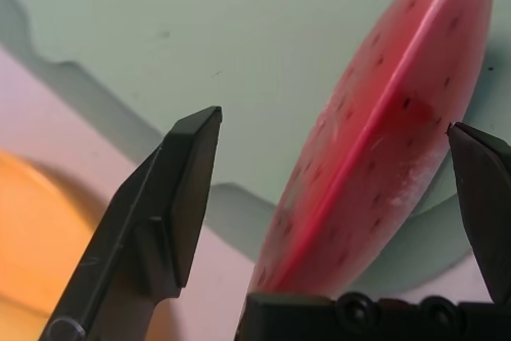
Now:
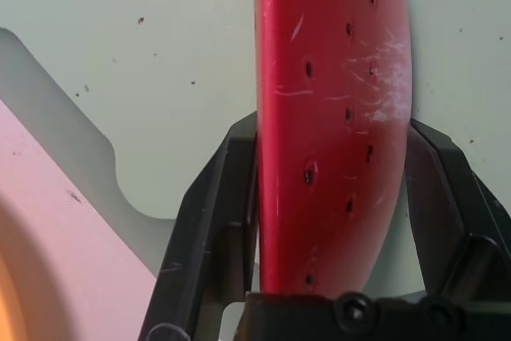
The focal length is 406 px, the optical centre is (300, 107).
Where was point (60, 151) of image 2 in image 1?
[126, 147]
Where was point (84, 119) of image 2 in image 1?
[139, 119]
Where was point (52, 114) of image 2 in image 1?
[115, 119]
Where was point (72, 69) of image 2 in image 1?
[123, 81]
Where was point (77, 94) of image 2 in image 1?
[130, 101]
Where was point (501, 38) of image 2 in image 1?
out of view
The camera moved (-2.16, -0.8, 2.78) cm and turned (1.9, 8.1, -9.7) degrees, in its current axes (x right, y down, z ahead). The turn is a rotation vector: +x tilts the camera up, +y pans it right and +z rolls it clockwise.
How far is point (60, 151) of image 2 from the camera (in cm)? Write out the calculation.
In image 1: (126, 147)
Lens distortion: small
With the camera's turn undone = (126, 147) rotated by (-1.9, -8.1, 9.7) degrees = (47, 127)
Shift in y = 127 - 151 = -24 px
Pixels from centre = 127 - 107 = 20 px
Depth = (focal length × move down - pixels from centre × move ahead) / shift = (406 × (-0.8) - 20 × 2.78) / (-24) = (-324.8 - 55.6) / (-24) = -380.4 / (-24) = 15.8 cm
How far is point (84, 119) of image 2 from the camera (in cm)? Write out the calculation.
In image 1: (139, 119)
Lens distortion: small
With the camera's turn undone = (139, 119) rotated by (-1.9, -8.1, 9.7) degrees = (67, 99)
Shift in y = 99 - 119 = -20 px
Pixels from centre = 99 - 107 = -8 px
Depth = (focal length × move down - pixels from centre × move ahead) / shift = (406 × (-0.8) - (-8) × 2.78) / (-20) = (-324.8 - (-22.24)) / (-20) = -302.56 / (-20) = 15.1 cm
